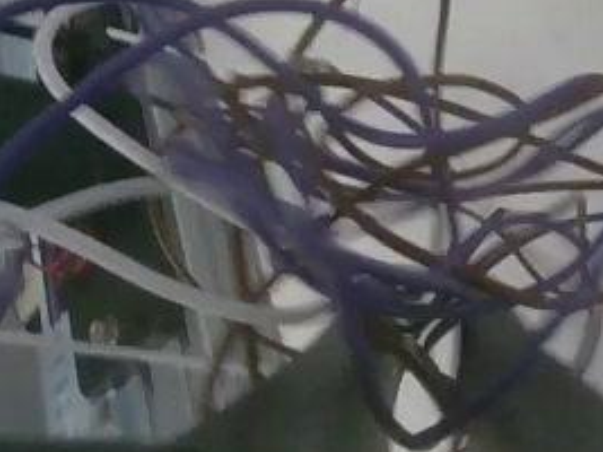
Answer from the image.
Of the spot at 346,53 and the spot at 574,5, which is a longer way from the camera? the spot at 346,53
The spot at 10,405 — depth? about 463 mm
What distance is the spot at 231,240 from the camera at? about 336 mm
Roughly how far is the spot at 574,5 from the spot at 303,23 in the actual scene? about 121 mm
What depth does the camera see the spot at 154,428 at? about 349 mm
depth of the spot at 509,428 about 84 mm
